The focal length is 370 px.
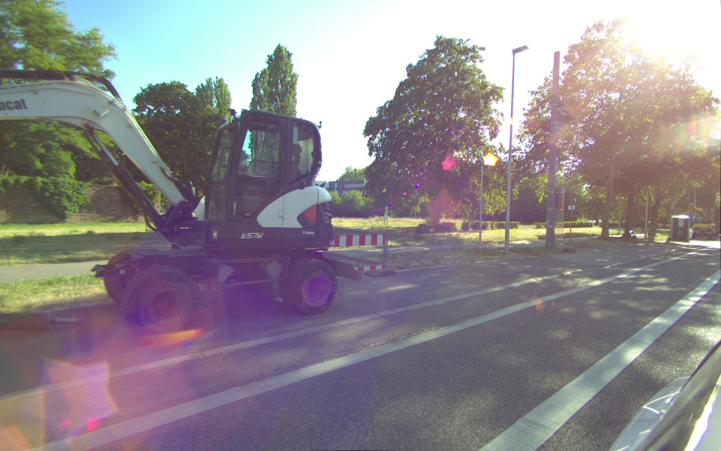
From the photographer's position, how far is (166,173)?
17.2 feet

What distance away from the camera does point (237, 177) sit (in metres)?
4.98

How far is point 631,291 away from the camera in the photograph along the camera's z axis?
8.38 meters

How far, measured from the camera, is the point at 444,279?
8920mm

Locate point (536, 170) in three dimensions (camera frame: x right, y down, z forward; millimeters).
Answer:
(13965, -3813, 28891)

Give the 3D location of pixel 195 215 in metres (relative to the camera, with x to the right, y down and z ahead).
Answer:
(-2.41, -0.09, 5.61)

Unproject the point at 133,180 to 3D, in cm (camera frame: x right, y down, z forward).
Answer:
(-301, -53, 505)

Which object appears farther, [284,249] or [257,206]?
[284,249]

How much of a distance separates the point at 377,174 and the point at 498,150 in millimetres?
10511

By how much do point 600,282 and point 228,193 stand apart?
959 centimetres

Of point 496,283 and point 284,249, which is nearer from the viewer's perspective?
point 284,249

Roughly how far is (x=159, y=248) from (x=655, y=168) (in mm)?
34897

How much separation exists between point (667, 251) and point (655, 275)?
40.8 ft

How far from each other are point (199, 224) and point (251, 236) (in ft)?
3.12

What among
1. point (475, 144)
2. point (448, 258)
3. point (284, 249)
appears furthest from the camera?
point (475, 144)

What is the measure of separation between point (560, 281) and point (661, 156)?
28.5 metres

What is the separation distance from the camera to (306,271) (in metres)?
5.48

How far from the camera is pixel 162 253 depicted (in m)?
4.95

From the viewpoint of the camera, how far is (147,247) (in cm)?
532

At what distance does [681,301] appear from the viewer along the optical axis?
708 cm

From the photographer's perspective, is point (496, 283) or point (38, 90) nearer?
point (38, 90)

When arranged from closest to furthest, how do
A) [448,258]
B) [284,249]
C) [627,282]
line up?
[284,249]
[627,282]
[448,258]

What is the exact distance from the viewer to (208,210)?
5679mm
